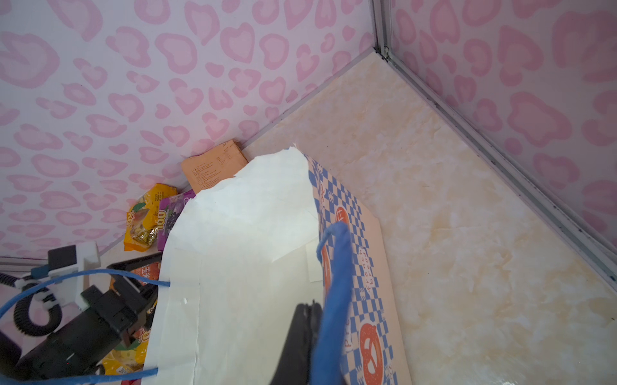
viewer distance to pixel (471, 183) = 36.8 centimeters
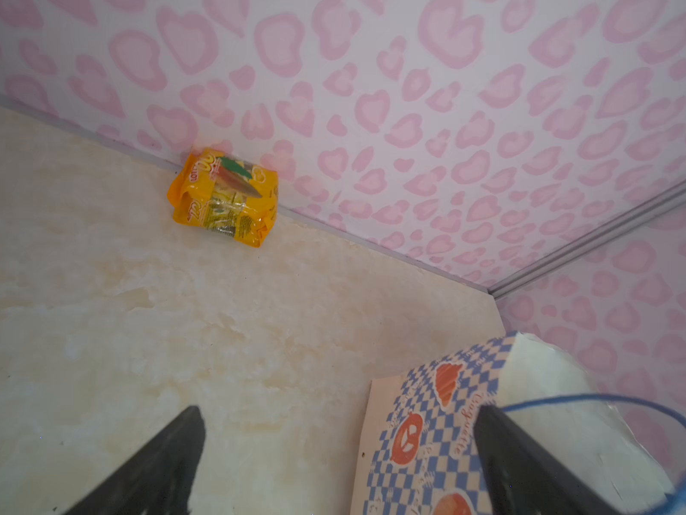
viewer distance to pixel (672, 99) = 47.3 centimeters
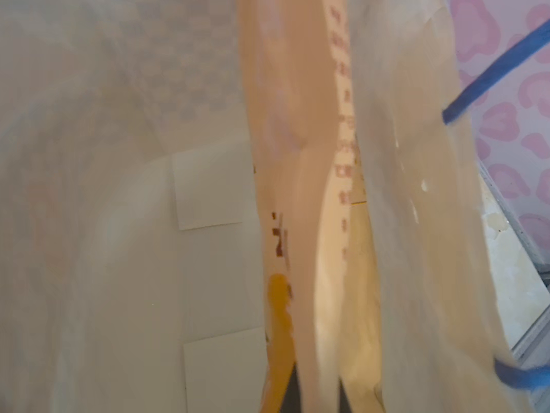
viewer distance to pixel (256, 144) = 9.5 centimeters
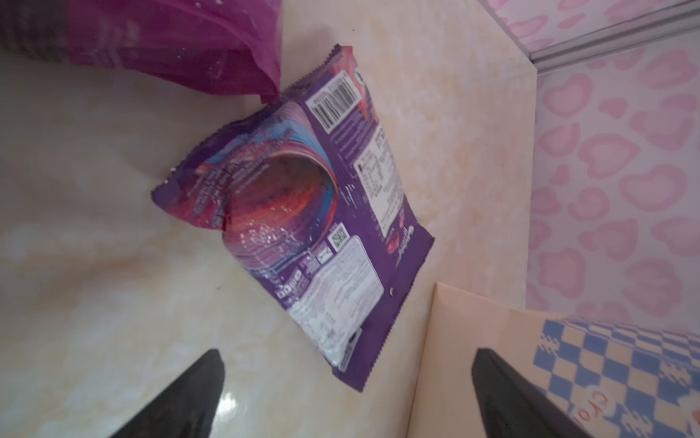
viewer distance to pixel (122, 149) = 10.8 centimeters
